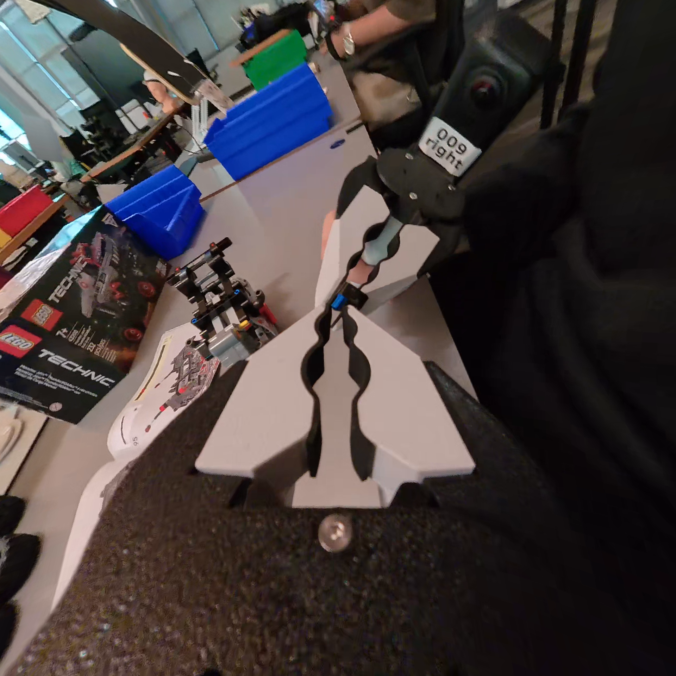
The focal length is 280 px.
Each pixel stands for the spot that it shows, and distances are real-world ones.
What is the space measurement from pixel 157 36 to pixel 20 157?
4125 millimetres

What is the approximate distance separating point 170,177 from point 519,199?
2.349ft

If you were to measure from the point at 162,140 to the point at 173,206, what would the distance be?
11.102 feet

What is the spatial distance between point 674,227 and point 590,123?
9.5 centimetres

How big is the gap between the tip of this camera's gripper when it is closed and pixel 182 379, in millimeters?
280

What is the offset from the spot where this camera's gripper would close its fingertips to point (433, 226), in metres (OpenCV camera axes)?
(0.067, -0.064, 0.047)

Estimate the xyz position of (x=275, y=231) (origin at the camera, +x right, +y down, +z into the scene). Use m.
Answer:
(-0.108, -0.182, 0.486)

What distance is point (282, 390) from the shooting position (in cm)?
8.5

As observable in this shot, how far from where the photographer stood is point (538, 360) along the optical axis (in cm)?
23.4

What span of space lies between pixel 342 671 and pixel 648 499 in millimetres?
250

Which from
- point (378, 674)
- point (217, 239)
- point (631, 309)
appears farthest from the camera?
point (217, 239)

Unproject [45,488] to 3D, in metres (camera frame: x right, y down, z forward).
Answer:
(-0.353, 0.181, 0.342)

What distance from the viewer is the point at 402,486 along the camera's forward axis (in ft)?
0.200

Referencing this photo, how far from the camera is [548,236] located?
0.261 m

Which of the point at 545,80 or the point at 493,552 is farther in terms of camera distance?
the point at 545,80

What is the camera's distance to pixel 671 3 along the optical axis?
0.138 metres

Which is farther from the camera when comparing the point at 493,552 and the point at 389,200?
the point at 389,200

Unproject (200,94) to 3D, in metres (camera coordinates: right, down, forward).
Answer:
(-0.498, -0.884, 1.030)

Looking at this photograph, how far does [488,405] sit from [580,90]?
1.915 m

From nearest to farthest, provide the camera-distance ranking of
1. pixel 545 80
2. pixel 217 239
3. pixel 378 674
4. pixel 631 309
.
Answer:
pixel 378 674 → pixel 545 80 → pixel 631 309 → pixel 217 239

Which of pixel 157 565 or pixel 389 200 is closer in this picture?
pixel 157 565

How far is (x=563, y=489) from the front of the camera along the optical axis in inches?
7.85

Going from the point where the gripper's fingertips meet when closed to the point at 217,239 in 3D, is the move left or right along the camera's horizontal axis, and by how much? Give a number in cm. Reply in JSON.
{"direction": "left", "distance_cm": 24.0}

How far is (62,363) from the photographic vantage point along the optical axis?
356 mm

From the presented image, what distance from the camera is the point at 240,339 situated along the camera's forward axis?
8.99 inches

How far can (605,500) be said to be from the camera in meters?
0.188

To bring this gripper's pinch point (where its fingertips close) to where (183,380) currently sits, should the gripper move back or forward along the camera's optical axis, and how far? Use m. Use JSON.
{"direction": "forward", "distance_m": 0.191}
